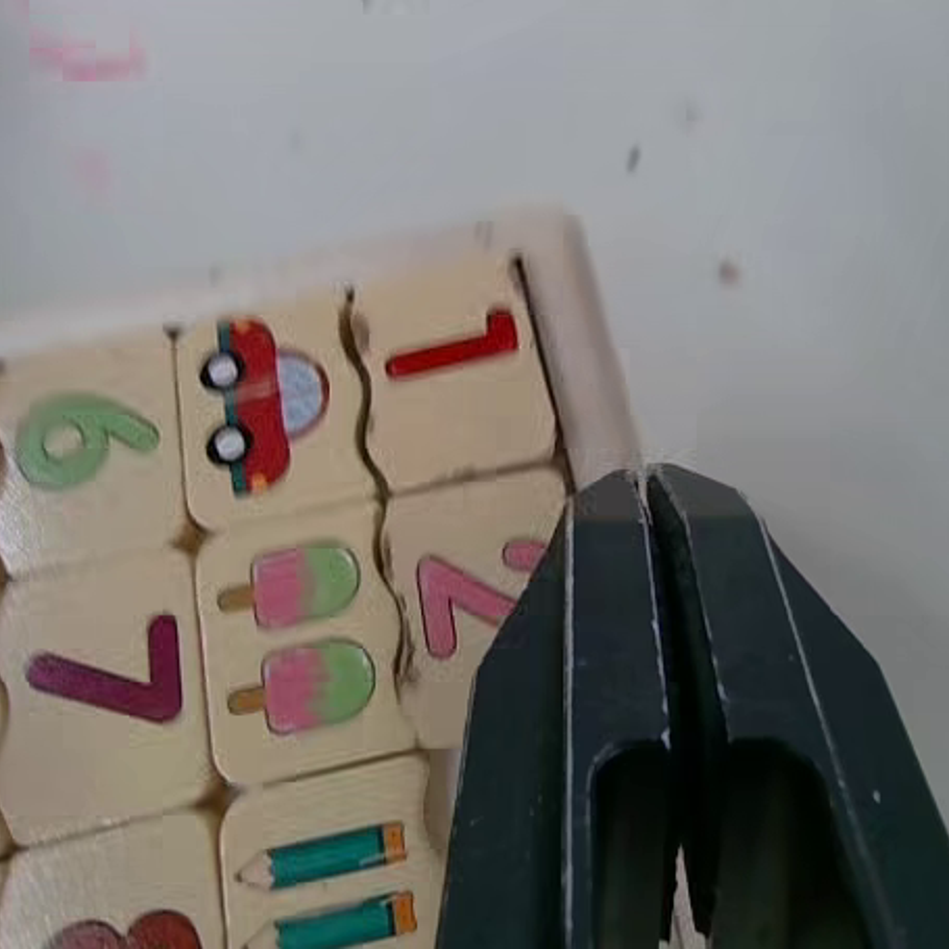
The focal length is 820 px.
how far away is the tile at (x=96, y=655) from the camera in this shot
Roughly 11 cm.
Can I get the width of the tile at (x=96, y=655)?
Roughly 3 cm.
